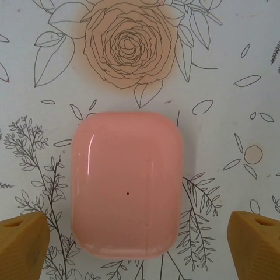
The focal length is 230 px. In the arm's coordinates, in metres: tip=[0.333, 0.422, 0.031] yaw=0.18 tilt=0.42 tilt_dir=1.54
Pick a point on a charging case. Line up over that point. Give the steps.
Charging case: at (126, 184)
Going straight down, the gripper lands at: (138, 223)
Gap right in the picture ≈ -0.006 m
Gap up in the picture ≈ 0.018 m
Picture right, in the arm's axes = (cos(yaw), sin(yaw)) = (cos(0.18), sin(0.18)) = (0.984, 0.179)
Picture up, in the arm's axes = (-sin(yaw), cos(yaw)) = (-0.179, 0.984)
Move = gap right × picture right + gap up × picture up = -0.006 × (0.984, 0.179) + 0.018 × (-0.179, 0.984) = (-0.009, 0.017) m
New position = tip + move = (0.333, 0.422) + (-0.009, 0.017) = (0.324, 0.439) m
Distance to move = √((-0.009)² + 0.017²) = 0.019 m
Lined up before moving (within 0.02 m)? 0.019 < 0.02, so yes
